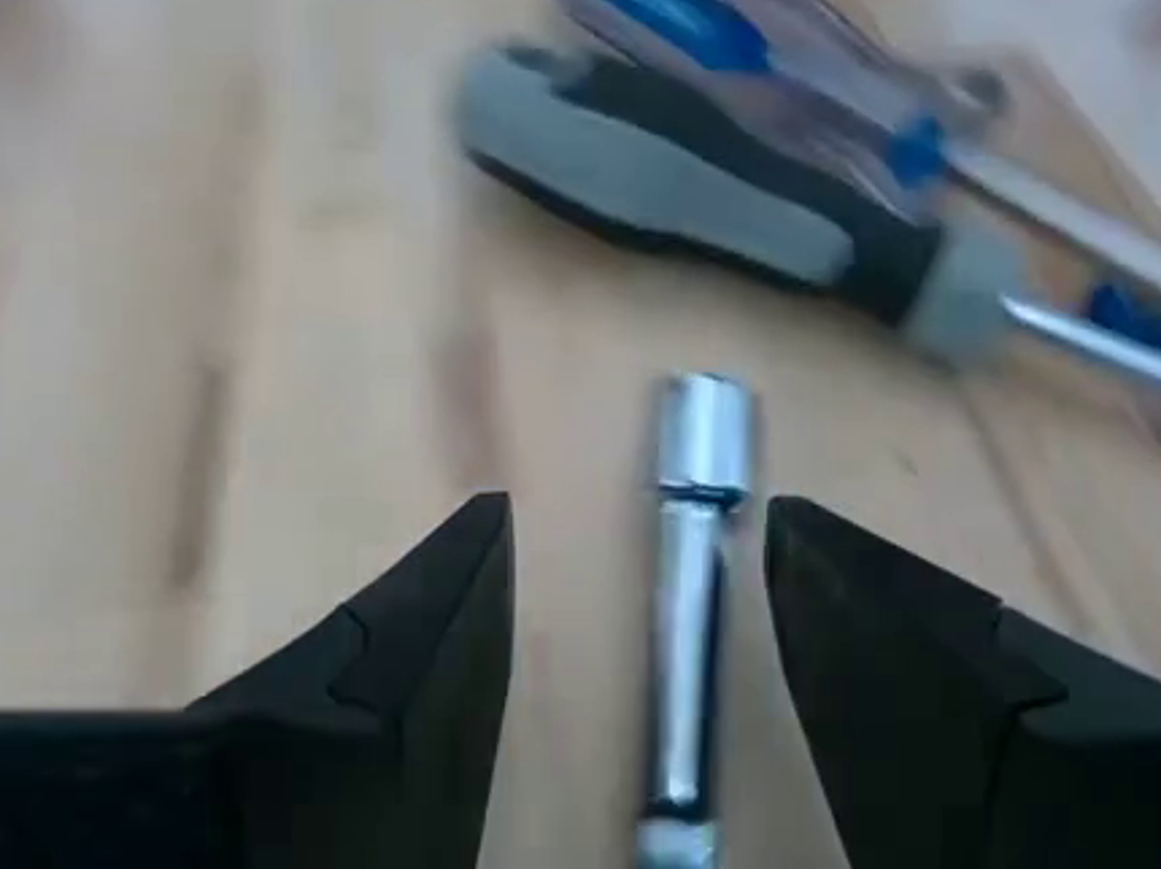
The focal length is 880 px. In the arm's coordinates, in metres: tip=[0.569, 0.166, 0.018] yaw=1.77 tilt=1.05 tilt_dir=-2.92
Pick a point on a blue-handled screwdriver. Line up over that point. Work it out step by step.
Blue-handled screwdriver: at (727, 39)
Where the gripper would land: (642, 588)
Offset right in the picture ≈ 0.020 m
Offset up in the picture ≈ 0.099 m
Picture right, in the arm's axes = (cos(yaw), sin(yaw)) = (cos(1.77), sin(1.77)) = (-0.198, 0.980)
Picture up, in the arm's axes = (-sin(yaw), cos(yaw)) = (-0.980, -0.198)
Move = offset right * picture right + offset up * picture up = 0.020 * (-0.198, 0.980) + 0.099 * (-0.980, -0.198) = (-0.101, 0.000) m
New position = tip + move = (0.569, 0.166) + (-0.101, 0.000) = (0.468, 0.166) m
Length of the move = sqrt((-0.101)^2 + 0.000^2) = 0.101 m
Lined up before the move (within 0.02 m)? 0.101 >= 0.02, so no
